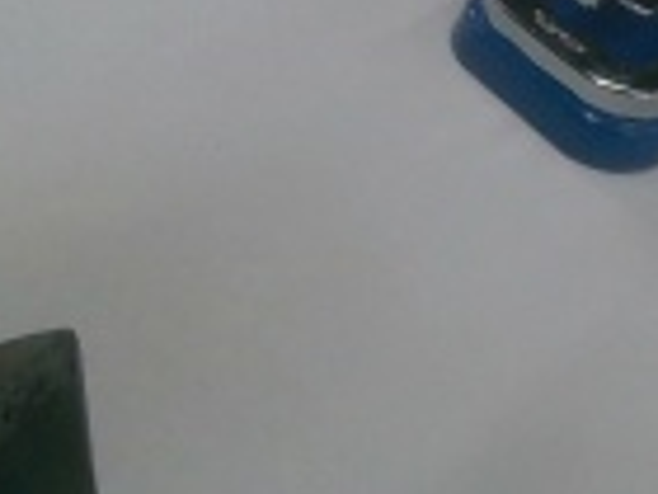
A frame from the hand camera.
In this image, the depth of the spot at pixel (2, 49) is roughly 0.216m.
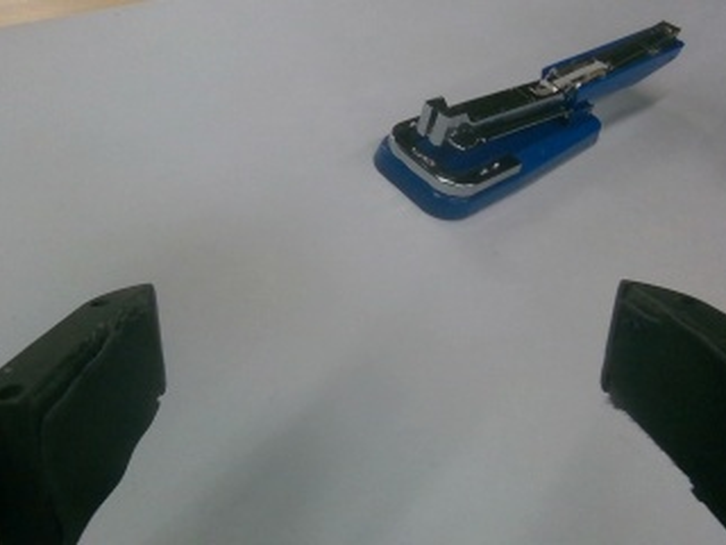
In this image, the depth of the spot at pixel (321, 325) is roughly 0.175m.
